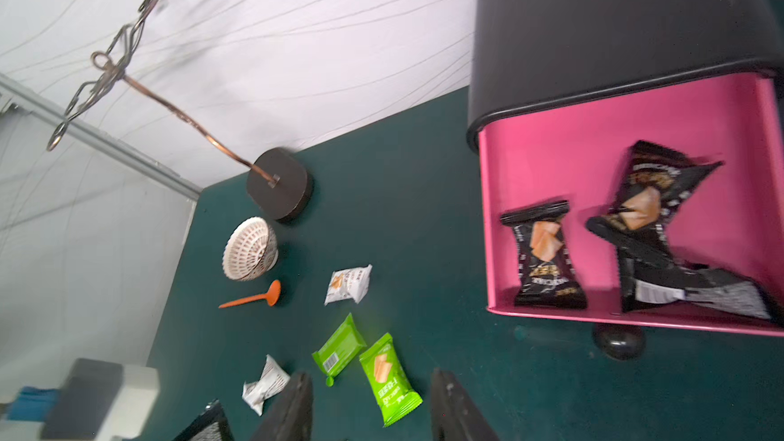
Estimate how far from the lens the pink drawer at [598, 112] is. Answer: 25.1 centimeters
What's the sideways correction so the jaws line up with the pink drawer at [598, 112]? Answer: right by 19.5 centimeters
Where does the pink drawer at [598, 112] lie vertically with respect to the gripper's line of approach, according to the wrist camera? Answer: up by 5.2 centimeters
